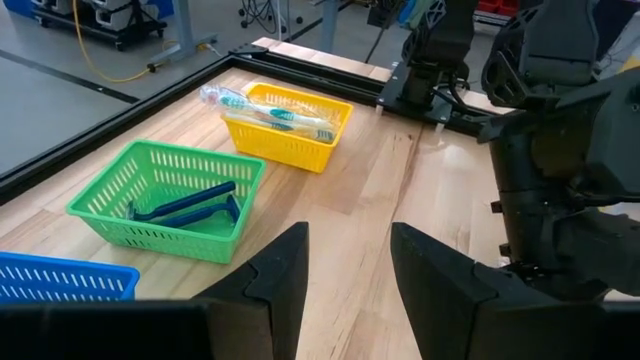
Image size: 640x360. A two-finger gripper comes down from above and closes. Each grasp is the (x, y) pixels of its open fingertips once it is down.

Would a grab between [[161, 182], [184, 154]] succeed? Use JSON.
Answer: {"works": true}

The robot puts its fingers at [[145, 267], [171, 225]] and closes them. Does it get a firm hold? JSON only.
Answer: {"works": true}

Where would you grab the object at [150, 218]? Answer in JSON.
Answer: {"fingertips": [[211, 232], [262, 267]]}

